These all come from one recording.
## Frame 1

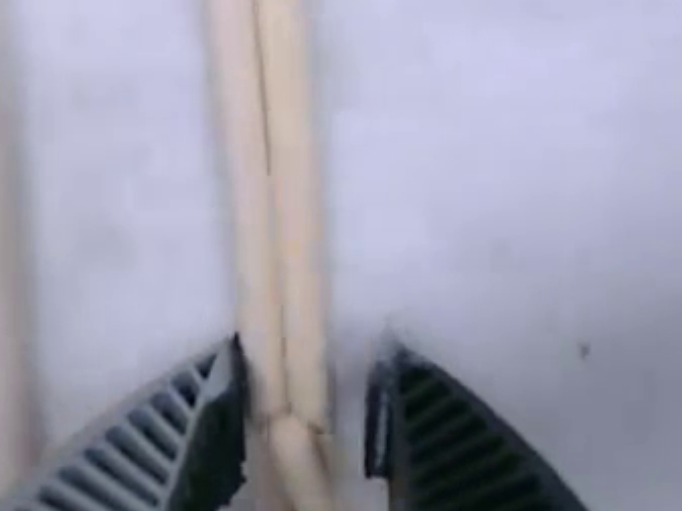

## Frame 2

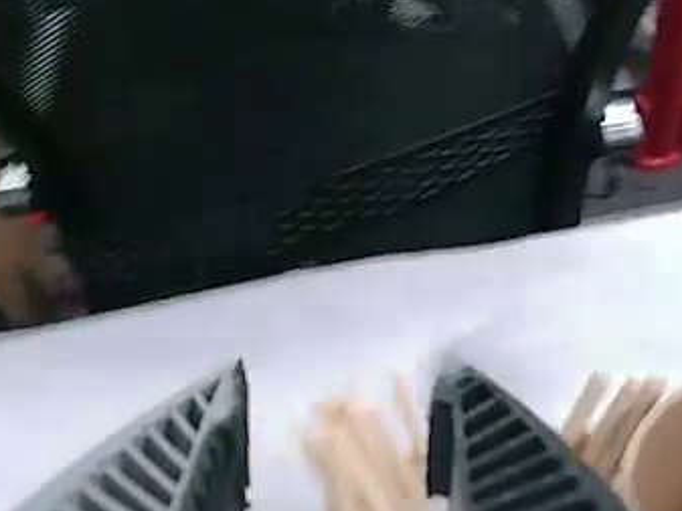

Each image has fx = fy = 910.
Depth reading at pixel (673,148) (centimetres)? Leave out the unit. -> 149.2
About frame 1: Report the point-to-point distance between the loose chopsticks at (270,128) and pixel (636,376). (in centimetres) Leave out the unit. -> 6.6
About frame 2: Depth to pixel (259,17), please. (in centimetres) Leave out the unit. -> 49.9
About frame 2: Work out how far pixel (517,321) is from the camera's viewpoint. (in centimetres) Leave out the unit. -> 46.0
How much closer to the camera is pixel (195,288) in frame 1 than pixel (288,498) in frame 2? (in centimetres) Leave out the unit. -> 26.5
